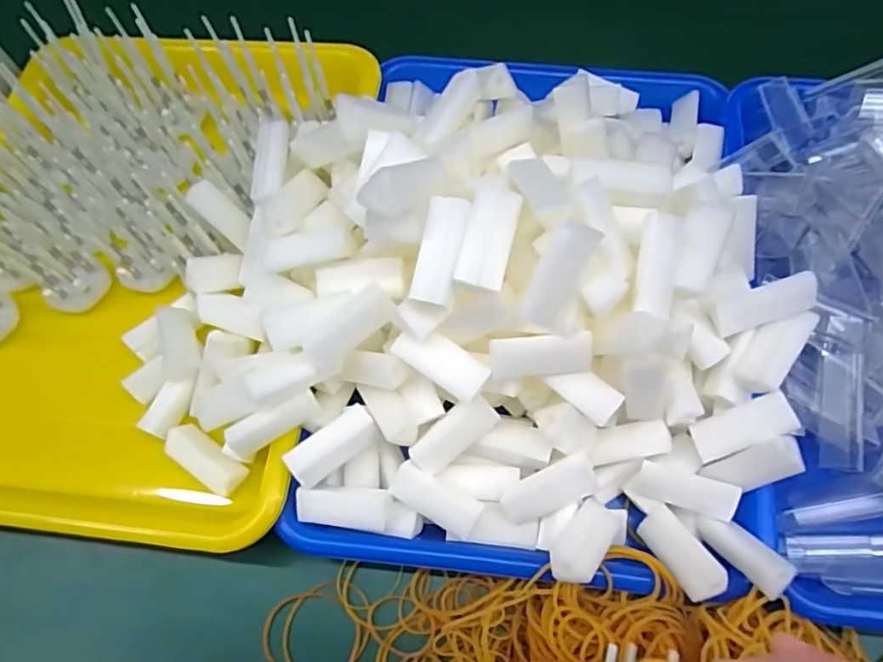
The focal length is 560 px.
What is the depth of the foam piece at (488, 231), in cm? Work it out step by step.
Opposite edges: (501, 186), (475, 288)
Physical span ~ 4.5 cm
Span in pixels = sqrt((501 - 475)**2 + (288 - 186)**2) = 105 px
Depth = focal length * physical span / span in pixels = 560 * 4.5 / 105 = 24.0 cm
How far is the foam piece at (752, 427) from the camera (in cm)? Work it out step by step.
Opposite edges: (694, 443), (792, 409)
Physical span ~ 4.9 cm
Span in pixels = sqrt((792 - 694)**2 + (443 - 409)**2) = 104 px
Depth = focal length * physical span / span in pixels = 560 * 4.9 / 104 = 26.4 cm
